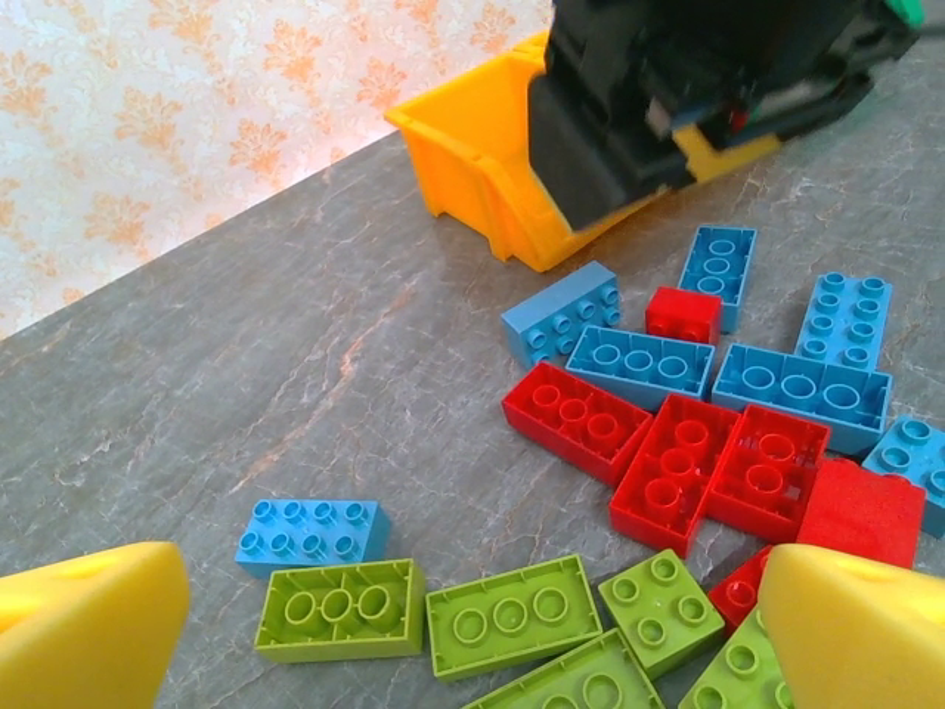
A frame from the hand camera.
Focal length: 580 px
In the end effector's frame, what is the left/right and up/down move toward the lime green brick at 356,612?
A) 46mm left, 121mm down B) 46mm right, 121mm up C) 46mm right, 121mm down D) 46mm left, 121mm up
A) 46mm left, 121mm down
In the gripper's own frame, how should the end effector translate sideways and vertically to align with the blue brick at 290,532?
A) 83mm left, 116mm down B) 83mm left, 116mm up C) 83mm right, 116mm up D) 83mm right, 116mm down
A) 83mm left, 116mm down
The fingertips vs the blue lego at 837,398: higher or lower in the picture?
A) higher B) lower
B) lower
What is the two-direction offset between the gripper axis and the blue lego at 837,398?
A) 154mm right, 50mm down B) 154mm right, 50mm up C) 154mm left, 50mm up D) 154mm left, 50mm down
A) 154mm right, 50mm down
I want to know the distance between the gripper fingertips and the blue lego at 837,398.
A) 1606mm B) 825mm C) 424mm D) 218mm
D) 218mm
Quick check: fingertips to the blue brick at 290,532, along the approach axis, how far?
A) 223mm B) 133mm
B) 133mm
